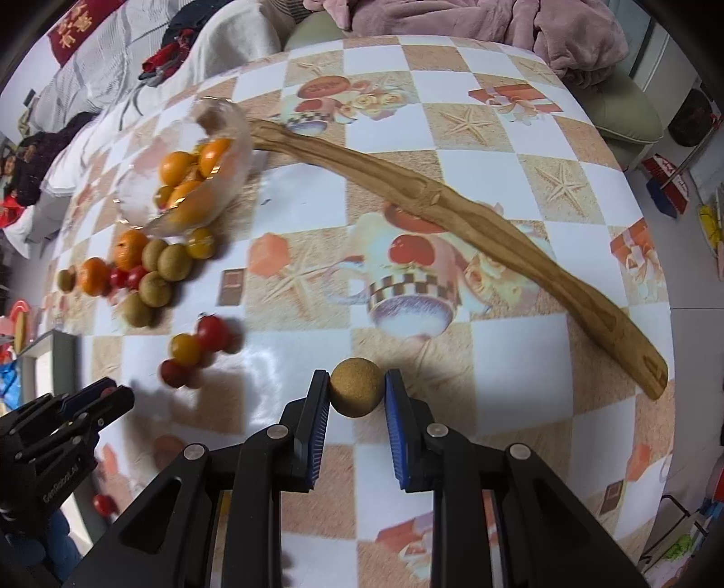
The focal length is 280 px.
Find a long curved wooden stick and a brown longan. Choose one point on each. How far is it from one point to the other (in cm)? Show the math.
Long curved wooden stick: pixel (453, 217), depth ≈ 14.9 cm
Brown longan: pixel (355, 392), depth ≈ 10.5 cm
Gap in the image plane ≈ 10.3 cm
Depth gap = 14.9 − 10.5 = 4.4 cm
Total distance = √(gap in the image plane² + depth gap²) = √(10.3² + 4.4²) = 11.2 cm
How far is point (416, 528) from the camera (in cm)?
11.9
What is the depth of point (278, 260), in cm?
16.8
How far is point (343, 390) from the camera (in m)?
0.106
